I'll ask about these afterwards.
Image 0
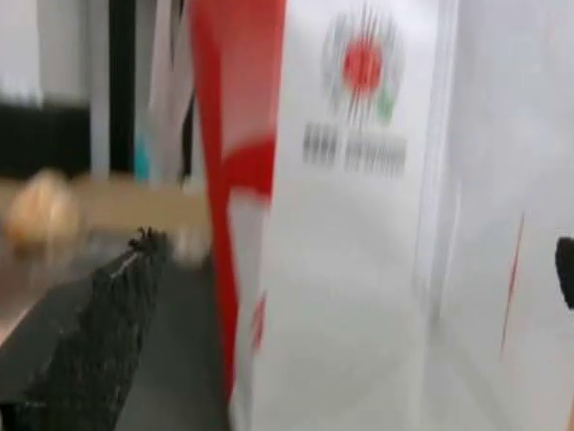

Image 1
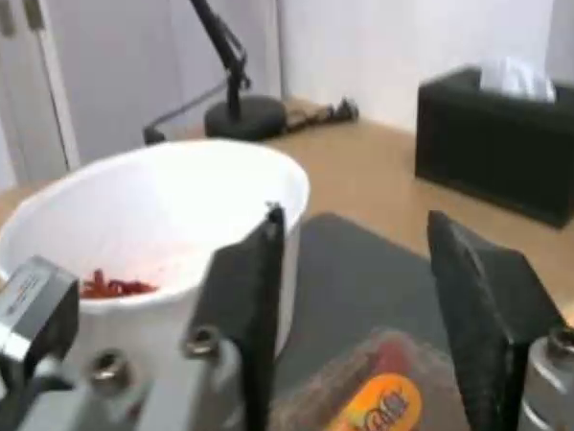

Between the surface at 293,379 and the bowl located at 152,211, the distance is 19.6 cm.
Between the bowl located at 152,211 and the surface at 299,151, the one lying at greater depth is the surface at 299,151.
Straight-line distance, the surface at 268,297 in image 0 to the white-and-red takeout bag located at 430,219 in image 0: 10.3 cm.
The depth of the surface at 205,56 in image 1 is 113.5 cm.
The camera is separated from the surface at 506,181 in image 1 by 52.0 cm.
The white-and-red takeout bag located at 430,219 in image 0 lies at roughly 26.7 cm from the camera.
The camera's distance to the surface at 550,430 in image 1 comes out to 7.8 cm.
